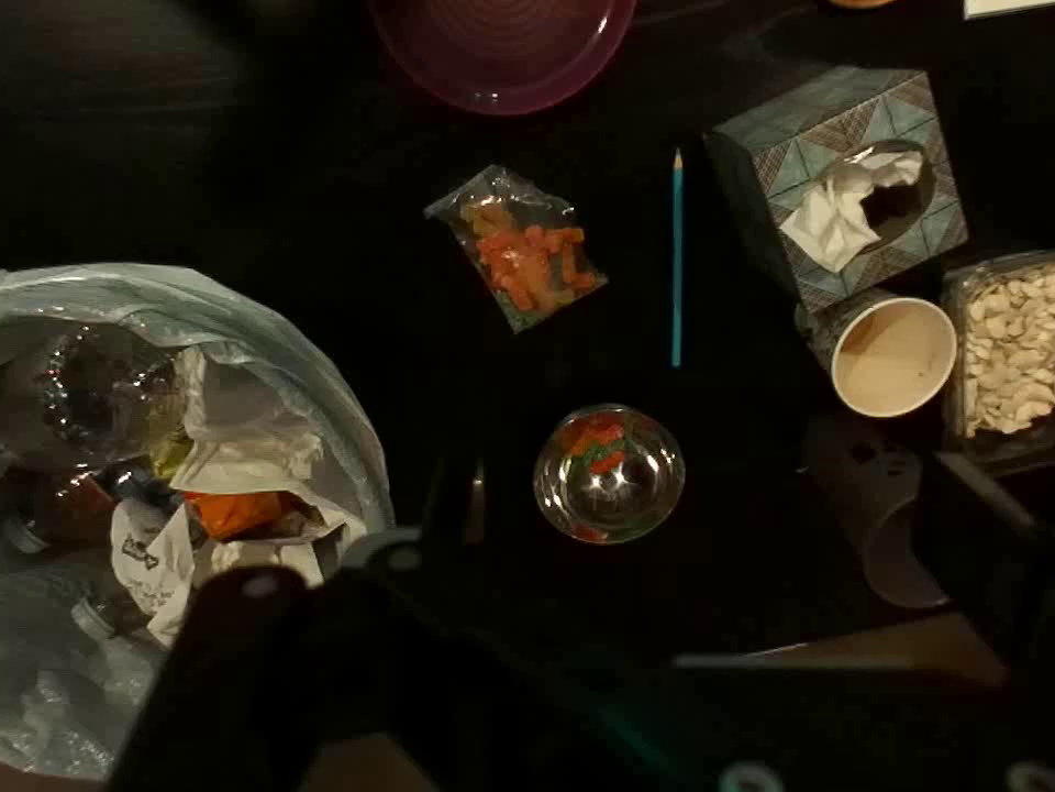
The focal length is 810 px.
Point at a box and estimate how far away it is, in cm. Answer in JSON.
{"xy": [856, 108], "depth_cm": 47.7}
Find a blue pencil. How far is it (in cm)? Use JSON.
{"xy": [680, 216], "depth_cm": 62.2}
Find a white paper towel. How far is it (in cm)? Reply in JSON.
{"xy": [826, 223], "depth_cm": 50.2}
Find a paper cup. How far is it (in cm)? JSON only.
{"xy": [880, 333], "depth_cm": 59.7}
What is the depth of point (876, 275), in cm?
51.6
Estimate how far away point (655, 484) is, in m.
0.67
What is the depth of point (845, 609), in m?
0.78
